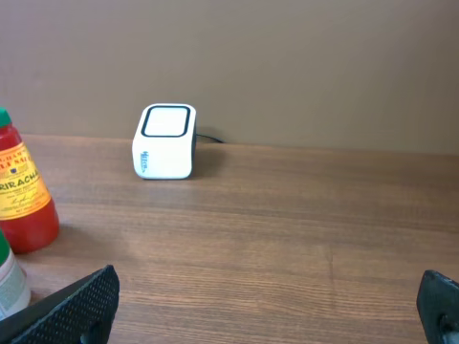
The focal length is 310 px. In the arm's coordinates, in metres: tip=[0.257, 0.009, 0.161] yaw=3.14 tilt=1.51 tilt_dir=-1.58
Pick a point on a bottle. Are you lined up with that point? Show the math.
Bottle: at (15, 200)
Spot straight below the gripper: below the picture
Gap right in the picture ≈ -0.250 m
Gap up in the picture ≈ 0.192 m
Picture right, in the arm's axes = (cos(yaw), sin(yaw)) = (cos(3.14), sin(3.14)) = (-1.000, 0.002)
Picture up, in the arm's axes = (-sin(yaw), cos(yaw)) = (-0.002, -1.000)
Move = gap right * picture right + gap up * picture up = -0.250 * (-1.000, 0.002) + 0.192 * (-0.002, -1.000) = (0.250, -0.193) m
New position = tip + move = (0.257, 0.009) + (0.250, -0.193) = (0.507, -0.184) m
Distance to move = sqrt(0.250^2 + (-0.193)^2) = 0.316 m
Lined up (within 0.02 m)? 0.316 >= 0.02, so no
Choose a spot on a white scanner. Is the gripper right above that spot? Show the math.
White scanner: at (163, 139)
Spot straight below the gripper: below the picture
Gap right in the picture ≈ -0.158 m
Gap up in the picture ≈ 0.379 m
Picture right, in the arm's axes = (cos(yaw), sin(yaw)) = (cos(3.14), sin(3.14)) = (-1.000, 0.002)
Picture up, in the arm's axes = (-sin(yaw), cos(yaw)) = (-0.002, -1.000)
Move = gap right * picture right + gap up * picture up = -0.158 * (-1.000, 0.002) + 0.379 * (-0.002, -1.000) = (0.157, -0.379) m
New position = tip + move = (0.257, 0.009) + (0.157, -0.379) = (0.414, -0.370) m
Distance to move = sqrt(0.157^2 + (-0.379)^2) = 0.410 m
Lined up (within 0.02 m)? 0.410 >= 0.02, so no
